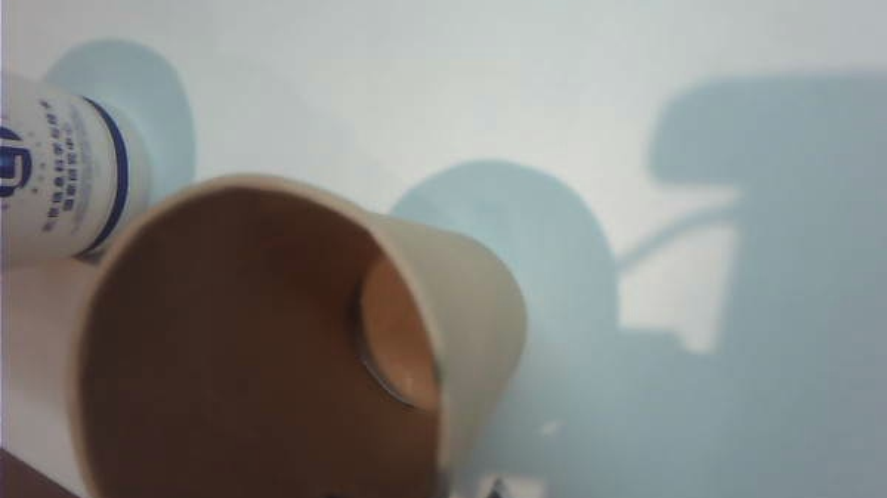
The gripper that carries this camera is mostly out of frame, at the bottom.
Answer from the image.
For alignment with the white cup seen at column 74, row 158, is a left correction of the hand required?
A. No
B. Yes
B. Yes

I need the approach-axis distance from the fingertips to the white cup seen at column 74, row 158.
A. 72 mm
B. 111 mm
B. 111 mm

